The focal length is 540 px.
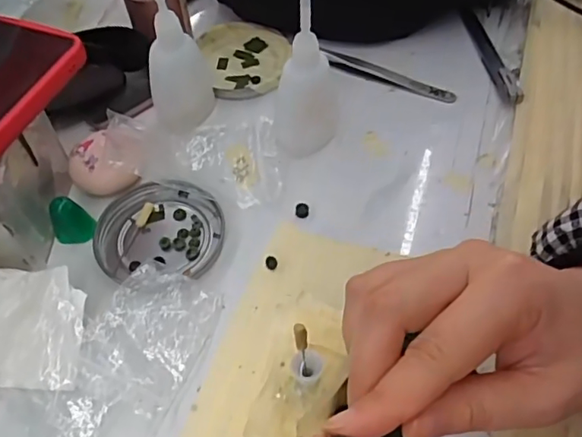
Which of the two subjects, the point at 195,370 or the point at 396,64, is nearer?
the point at 195,370

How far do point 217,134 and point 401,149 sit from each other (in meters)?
0.130

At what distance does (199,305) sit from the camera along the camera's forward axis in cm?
30.8

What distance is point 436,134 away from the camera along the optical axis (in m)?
0.386

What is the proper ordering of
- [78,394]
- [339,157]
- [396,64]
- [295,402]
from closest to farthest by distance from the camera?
[295,402] < [78,394] < [339,157] < [396,64]

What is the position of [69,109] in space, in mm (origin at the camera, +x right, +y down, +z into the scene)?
(-163, -79, 404)

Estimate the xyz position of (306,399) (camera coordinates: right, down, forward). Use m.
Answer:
(0.007, 0.084, 0.244)

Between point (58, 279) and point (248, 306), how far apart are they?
0.106 metres

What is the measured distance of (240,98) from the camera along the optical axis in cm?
41.2

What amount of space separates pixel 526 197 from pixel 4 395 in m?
0.326

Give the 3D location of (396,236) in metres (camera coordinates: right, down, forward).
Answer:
(0.066, 0.012, 0.340)

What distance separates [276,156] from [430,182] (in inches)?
4.09

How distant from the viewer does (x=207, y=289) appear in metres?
0.315

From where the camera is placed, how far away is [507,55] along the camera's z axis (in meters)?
0.427

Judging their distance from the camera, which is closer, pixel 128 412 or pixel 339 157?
pixel 128 412

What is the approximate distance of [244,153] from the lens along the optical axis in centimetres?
37.8

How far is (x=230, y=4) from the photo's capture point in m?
0.460

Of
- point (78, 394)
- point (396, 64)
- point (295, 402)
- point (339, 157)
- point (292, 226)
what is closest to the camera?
point (295, 402)

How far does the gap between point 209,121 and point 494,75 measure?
0.214m

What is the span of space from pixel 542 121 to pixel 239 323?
0.249 m

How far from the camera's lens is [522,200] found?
34.3 centimetres

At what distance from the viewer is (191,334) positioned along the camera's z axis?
0.977ft

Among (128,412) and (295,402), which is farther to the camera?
(128,412)
